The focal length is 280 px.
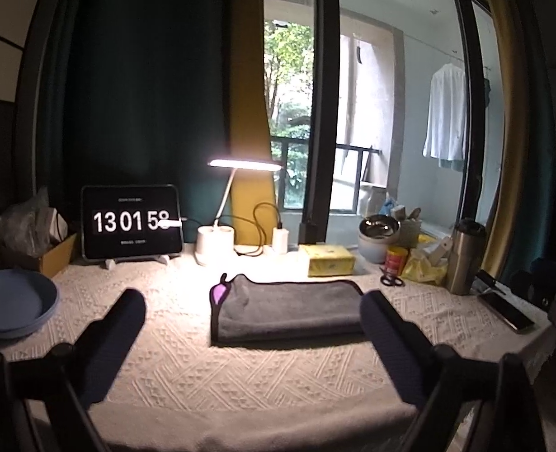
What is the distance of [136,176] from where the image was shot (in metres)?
0.631

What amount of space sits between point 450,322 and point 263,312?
37.0 cm

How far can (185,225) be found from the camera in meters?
0.707

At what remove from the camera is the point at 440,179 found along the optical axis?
248.1 centimetres

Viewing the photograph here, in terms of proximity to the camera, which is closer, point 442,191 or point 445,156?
point 445,156

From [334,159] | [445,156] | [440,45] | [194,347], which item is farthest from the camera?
[440,45]

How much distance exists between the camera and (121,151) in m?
0.596

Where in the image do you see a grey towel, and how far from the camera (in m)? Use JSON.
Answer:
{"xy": [289, 309], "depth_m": 0.478}

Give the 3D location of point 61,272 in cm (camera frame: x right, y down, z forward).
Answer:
(-45.8, 10.6, 45.1)

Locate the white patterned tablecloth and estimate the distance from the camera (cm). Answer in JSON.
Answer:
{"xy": [180, 359], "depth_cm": 32.6}

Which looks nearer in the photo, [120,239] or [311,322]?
[311,322]

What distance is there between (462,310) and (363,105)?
8.829 feet

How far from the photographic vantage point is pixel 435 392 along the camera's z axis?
2.34 inches

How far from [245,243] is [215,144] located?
28.6 cm

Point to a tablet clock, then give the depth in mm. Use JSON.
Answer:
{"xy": [131, 223], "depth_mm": 589}

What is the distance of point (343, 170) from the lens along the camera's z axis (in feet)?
9.335

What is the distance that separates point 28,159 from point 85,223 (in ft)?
0.735

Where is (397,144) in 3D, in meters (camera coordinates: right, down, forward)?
(1.171, -0.768, 2.428)

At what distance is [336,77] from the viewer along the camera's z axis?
0.796 metres

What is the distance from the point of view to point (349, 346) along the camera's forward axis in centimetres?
39.6

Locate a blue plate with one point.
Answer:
(9, 302)
